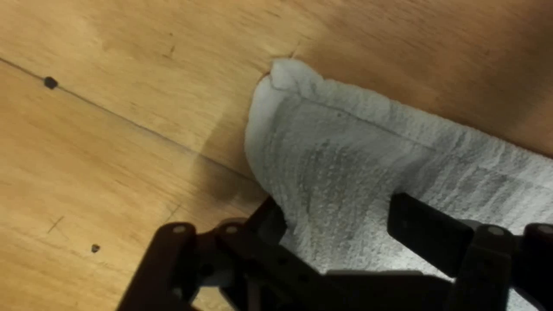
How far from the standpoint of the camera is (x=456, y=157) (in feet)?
0.459

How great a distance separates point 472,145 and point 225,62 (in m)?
0.112

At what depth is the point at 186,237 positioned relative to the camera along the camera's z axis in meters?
0.110

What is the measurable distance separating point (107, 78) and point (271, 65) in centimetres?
7.2

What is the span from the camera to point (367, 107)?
136 millimetres

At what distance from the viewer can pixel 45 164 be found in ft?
0.509

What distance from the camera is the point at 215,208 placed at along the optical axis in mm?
160

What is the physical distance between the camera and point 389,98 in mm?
136

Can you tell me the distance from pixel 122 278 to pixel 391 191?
0.502 feet

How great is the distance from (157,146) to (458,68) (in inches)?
5.36

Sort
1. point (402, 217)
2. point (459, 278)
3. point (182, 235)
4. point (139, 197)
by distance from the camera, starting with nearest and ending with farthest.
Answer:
1. point (459, 278)
2. point (182, 235)
3. point (402, 217)
4. point (139, 197)

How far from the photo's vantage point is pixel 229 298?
0.112 metres

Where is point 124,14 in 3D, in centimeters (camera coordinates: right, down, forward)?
(-6.2, -5.8, 12.9)

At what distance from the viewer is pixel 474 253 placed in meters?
0.095

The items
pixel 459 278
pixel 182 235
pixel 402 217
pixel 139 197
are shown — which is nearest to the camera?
pixel 459 278

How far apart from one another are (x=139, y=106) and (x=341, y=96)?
0.090 meters

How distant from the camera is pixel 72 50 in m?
0.135

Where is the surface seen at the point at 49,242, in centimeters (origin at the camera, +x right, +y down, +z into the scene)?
(-12.4, 4.6, 17.2)

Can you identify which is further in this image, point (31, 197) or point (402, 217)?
point (31, 197)

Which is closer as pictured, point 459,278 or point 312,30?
point 459,278

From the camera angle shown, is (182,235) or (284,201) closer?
(182,235)

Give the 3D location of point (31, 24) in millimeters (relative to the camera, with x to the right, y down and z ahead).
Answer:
(-102, -55, 132)

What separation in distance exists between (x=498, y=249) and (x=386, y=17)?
92 mm
